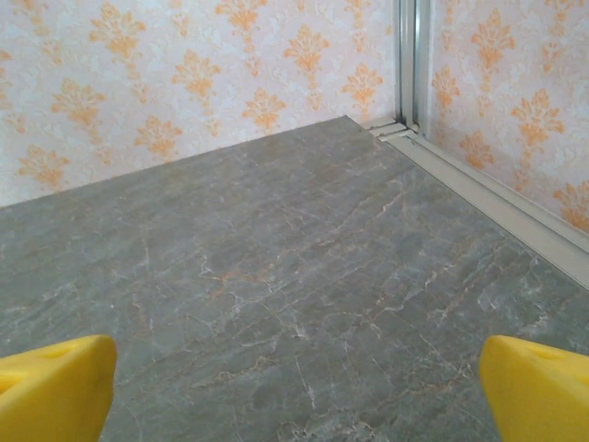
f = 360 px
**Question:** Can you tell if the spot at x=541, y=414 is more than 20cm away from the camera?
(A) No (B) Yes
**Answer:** (A)

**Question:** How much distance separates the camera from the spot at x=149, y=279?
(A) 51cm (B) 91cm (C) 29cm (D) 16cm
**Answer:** (C)

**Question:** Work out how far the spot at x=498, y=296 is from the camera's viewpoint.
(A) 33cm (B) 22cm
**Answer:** (B)

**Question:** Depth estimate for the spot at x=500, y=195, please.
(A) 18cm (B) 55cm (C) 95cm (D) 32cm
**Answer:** (D)

